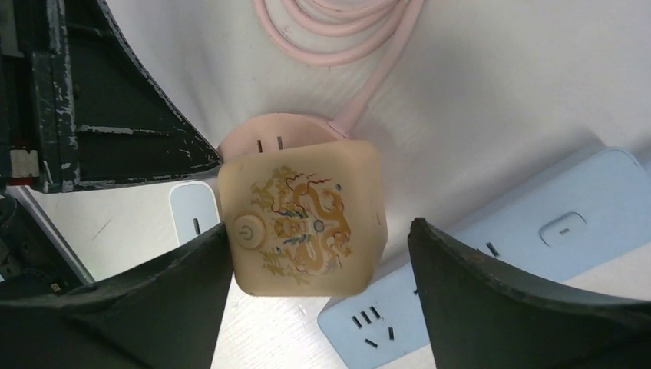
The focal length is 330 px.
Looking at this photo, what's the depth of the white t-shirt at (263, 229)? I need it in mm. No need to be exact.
I can't answer that: there isn't a white t-shirt in the photo.

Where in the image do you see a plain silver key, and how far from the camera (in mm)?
This photo doesn't show any plain silver key.

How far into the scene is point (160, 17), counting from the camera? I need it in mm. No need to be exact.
approximately 213 mm

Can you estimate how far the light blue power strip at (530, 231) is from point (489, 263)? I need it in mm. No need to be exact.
approximately 73 mm

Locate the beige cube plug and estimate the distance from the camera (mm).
(303, 219), 117 mm

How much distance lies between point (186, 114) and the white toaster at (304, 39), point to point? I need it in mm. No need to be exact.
I don't see any white toaster in this image.

